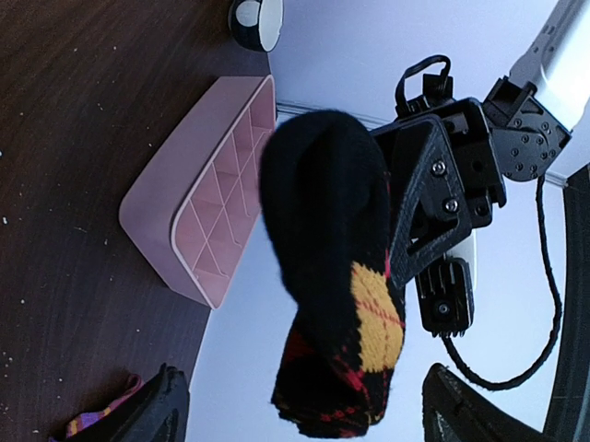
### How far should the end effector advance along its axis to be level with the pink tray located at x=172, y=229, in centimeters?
Estimated 18.2cm.

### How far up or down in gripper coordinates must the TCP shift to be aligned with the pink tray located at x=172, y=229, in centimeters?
Move 3.1cm down.

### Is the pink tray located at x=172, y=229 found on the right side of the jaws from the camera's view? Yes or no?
No

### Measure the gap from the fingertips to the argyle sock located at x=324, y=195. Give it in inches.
I estimate 2.6in.

